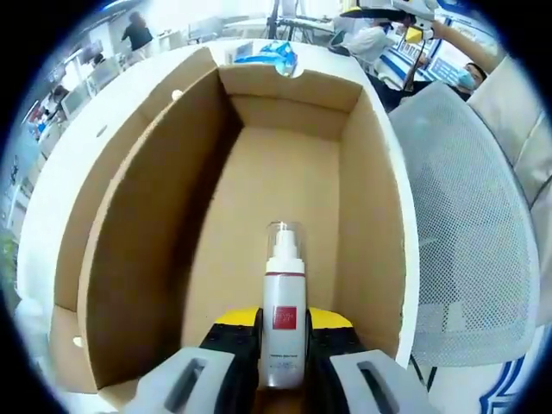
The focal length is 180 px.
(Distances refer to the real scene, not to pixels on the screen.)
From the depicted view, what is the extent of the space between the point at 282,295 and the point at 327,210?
0.099m

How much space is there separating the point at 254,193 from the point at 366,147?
0.359 ft

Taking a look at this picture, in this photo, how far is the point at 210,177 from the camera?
0.567 feet

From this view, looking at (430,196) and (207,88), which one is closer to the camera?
(207,88)

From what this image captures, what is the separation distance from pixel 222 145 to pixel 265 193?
8.2 cm

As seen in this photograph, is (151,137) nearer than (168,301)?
Yes

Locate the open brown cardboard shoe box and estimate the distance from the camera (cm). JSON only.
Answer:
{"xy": [147, 216], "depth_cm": 9.6}

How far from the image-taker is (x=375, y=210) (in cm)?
10.6

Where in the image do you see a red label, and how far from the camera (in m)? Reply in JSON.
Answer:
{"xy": [284, 310], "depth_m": 0.103}

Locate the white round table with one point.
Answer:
(95, 121)

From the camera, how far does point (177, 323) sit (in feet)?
0.394

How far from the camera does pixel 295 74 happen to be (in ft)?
0.442

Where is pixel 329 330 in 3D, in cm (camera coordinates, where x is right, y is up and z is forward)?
(2.3, -5.3, 7.7)

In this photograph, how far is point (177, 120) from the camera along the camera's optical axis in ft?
0.345

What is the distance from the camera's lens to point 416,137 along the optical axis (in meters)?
0.226

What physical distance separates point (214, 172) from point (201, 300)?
0.417 feet

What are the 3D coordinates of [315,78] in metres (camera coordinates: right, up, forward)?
(0.030, 0.143, 0.133)

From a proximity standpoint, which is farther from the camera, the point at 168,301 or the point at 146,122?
the point at 146,122

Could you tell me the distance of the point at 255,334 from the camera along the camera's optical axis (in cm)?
8.0

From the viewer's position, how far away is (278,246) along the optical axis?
0.131 metres
